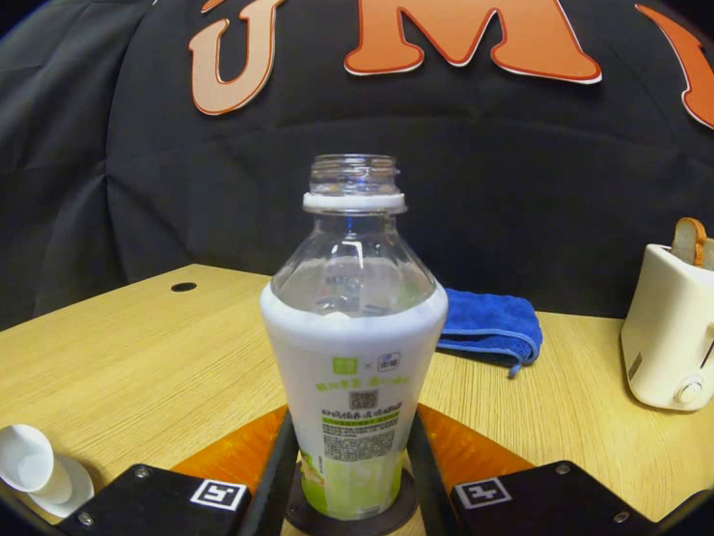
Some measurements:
lens-to-pixel x=278, y=120 distance: 45.0 cm
line length pixel x=557, y=382 to pixel x=384, y=86: 46.1 cm
pixel x=384, y=86 depth: 35.7 cm
viewer distance to pixel x=557, y=382: 25.3 cm
measured distance pixel x=493, y=229 to pixel x=571, y=321: 19.5 cm
